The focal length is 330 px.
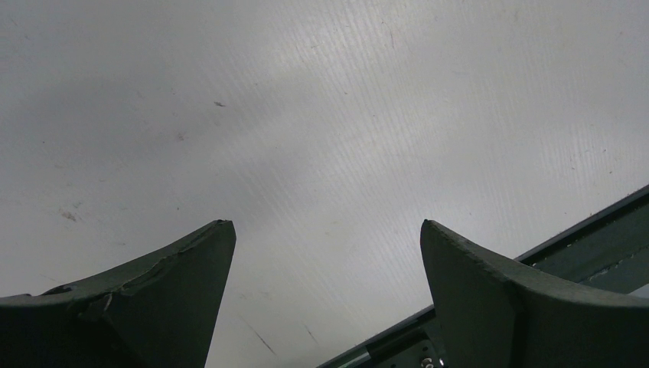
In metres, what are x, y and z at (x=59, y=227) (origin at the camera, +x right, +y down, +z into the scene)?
(-0.195, 0.029, 0.237)

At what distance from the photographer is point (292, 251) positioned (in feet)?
0.93

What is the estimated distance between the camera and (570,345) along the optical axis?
5.7 centimetres

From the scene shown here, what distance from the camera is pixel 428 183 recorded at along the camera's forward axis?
0.29 m

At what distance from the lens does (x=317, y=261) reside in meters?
0.29

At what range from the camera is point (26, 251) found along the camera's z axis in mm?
238

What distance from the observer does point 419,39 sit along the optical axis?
0.776ft

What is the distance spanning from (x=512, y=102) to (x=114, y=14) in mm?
291

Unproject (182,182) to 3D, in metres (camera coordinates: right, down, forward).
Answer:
(-0.107, -0.004, 0.242)

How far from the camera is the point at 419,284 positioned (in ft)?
1.08

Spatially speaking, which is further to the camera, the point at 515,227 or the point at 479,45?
the point at 515,227

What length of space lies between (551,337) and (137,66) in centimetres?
24.2

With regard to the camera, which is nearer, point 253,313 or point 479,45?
point 479,45

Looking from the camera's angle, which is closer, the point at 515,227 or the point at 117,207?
the point at 117,207

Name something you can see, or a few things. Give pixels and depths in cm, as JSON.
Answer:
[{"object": "dark metal rail", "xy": [597, 244], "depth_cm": 36.1}]

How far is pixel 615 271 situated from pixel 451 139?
11.54 inches

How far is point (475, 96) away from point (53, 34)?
0.29m

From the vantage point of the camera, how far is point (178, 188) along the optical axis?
9.59 inches
